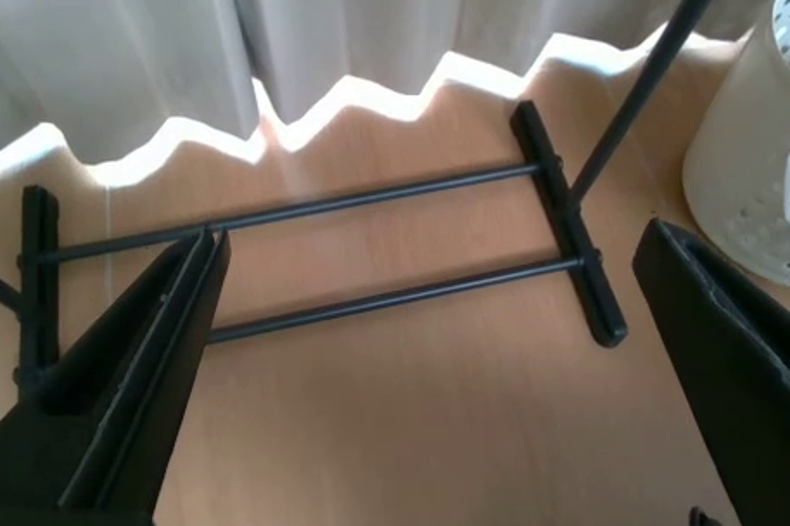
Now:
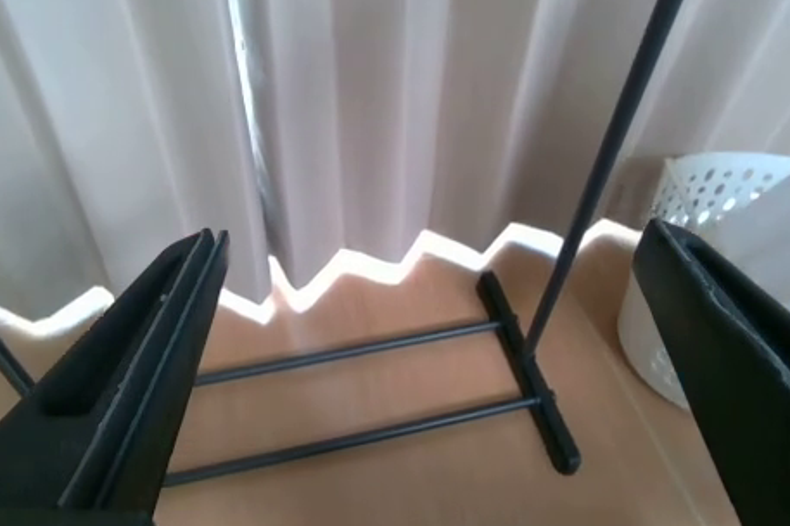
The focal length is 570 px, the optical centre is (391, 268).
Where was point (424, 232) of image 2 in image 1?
[448, 55]
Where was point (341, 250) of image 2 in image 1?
[343, 77]
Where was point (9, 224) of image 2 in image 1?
out of view
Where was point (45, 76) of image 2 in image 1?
out of view
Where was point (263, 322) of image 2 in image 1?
[252, 161]
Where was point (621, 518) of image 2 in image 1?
[668, 396]
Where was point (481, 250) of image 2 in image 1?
[520, 73]
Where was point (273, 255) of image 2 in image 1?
[258, 79]
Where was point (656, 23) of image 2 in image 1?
out of view
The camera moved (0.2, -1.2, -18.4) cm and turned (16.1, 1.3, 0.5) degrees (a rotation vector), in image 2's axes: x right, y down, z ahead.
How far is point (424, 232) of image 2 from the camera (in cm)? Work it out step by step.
Match in image 1: (448, 55)
Lens distortion: small
With the camera's turn undone = (448, 55) rotated by (-16.1, -1.3, -0.5) degrees = (431, 224)
Disparity in y = 224 - 232 = -8 px, too small to triangulate
Depth ≈ 119.0 cm
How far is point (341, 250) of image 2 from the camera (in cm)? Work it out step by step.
Match in image 1: (343, 77)
Lens distortion: small
With the camera's turn undone = (343, 77) rotated by (-16.1, -1.3, -0.5) degrees = (332, 244)
Disparity in x = 332 - 341 = -9 px, too small to triangulate
Depth ≈ 113.4 cm
